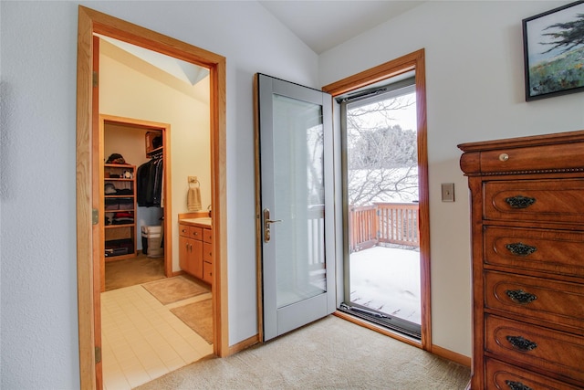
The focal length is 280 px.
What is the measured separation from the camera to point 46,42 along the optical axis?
139 cm

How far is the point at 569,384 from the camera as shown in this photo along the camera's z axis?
1.14 meters

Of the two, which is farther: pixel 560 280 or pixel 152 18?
pixel 152 18

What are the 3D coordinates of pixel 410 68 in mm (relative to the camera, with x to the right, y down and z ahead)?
(913, -980, 2125)

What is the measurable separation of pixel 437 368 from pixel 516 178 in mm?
1350

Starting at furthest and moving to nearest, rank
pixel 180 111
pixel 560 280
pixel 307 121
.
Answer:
pixel 180 111 > pixel 307 121 > pixel 560 280

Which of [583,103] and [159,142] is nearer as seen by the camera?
[583,103]

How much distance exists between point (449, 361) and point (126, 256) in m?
5.21

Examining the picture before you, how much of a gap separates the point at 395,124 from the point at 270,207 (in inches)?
58.4

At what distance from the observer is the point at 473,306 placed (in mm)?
1362

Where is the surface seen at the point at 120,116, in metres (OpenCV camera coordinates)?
(-2.28, -1.05, 3.66)

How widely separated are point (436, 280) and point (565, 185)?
1052 millimetres

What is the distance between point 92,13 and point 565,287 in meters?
2.65

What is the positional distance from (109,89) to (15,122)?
2763 millimetres

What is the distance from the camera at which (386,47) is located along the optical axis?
2238mm

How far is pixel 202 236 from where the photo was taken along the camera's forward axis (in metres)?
3.52

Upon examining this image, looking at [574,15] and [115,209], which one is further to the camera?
[115,209]

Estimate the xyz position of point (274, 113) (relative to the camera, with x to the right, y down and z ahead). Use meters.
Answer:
(-0.15, -0.67, 2.27)

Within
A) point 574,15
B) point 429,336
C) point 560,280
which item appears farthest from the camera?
point 429,336

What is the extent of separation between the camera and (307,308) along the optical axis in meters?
2.42

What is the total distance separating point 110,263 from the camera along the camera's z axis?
4738 mm

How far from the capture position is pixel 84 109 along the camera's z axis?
4.84ft

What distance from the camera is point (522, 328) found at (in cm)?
125
